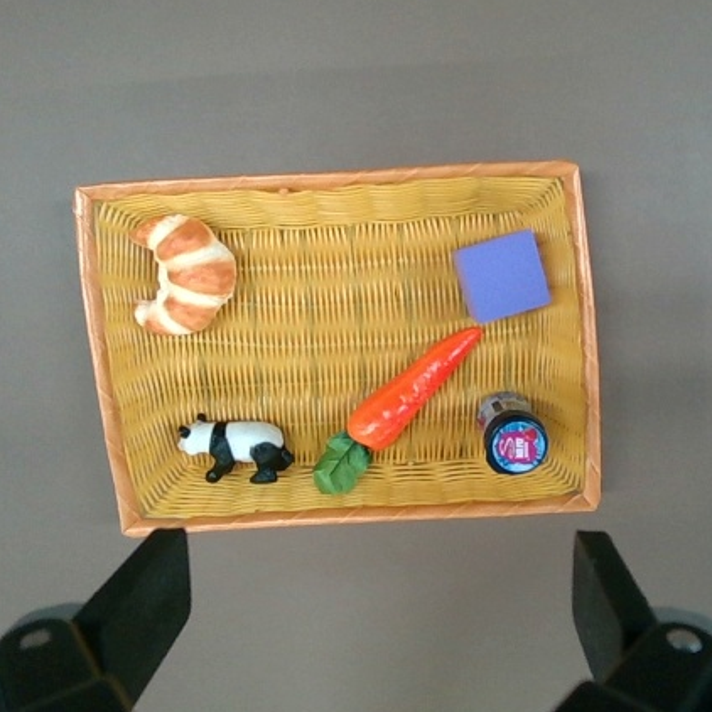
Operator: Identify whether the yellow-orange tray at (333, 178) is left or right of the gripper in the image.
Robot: left
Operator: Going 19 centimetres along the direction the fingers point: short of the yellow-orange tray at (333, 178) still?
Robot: Yep
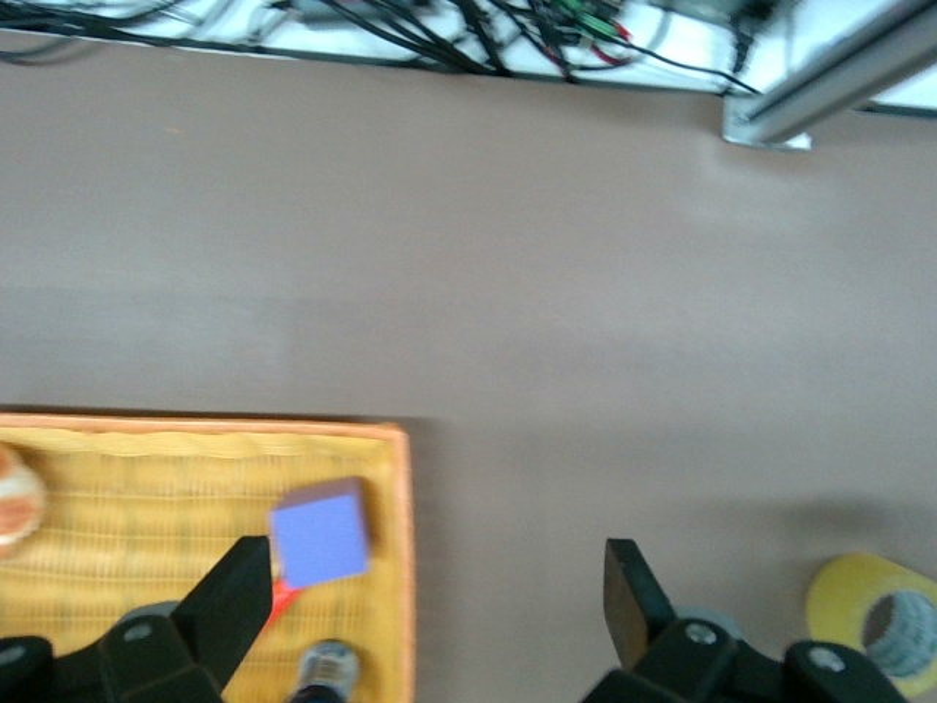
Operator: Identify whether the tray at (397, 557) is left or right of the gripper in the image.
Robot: left
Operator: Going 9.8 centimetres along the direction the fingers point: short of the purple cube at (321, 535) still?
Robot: Yep
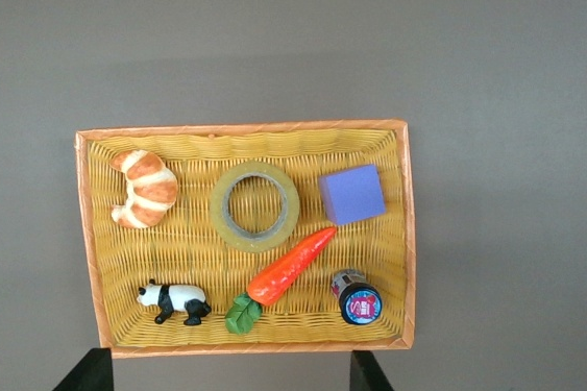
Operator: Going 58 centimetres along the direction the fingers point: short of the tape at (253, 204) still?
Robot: Nope
